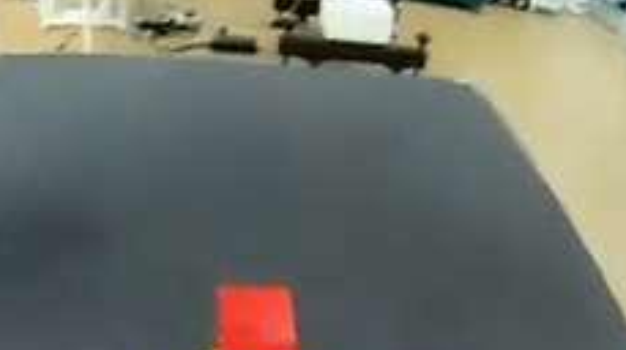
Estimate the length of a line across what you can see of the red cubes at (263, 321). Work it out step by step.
Physical size ≈ 3.1 cm
Opposite edges: (217, 321), (293, 321)
Apparent size = 293 − 217 = 76 px
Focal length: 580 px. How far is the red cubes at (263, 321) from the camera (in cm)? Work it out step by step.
Distance from the camera = focal length × physical size / apparent size = 580 × 3.1 / 76 = 23.7 cm
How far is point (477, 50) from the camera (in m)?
3.020
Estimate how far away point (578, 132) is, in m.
2.332
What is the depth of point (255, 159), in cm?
54.5
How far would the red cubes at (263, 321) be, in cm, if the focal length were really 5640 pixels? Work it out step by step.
Distance from the camera = focal length × physical size / apparent size = 5640 × 3.1 / 76 = 230.1 cm
